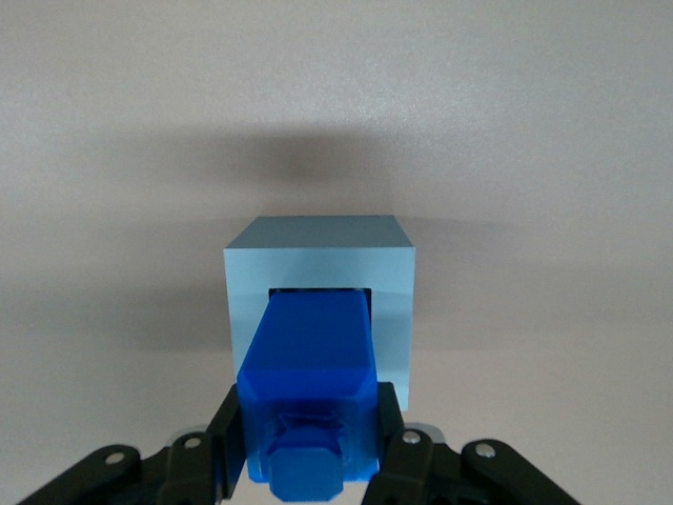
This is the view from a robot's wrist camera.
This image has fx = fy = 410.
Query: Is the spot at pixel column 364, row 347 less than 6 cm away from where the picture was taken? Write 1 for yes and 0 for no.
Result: 0
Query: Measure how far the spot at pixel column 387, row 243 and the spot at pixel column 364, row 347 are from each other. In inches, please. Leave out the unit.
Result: 2.6
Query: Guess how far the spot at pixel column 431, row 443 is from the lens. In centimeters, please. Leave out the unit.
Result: 10.3
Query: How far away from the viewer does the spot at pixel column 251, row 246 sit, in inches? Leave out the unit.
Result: 7.7
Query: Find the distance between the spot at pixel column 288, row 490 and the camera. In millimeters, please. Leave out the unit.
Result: 120
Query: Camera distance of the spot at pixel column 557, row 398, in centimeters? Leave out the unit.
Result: 30.4
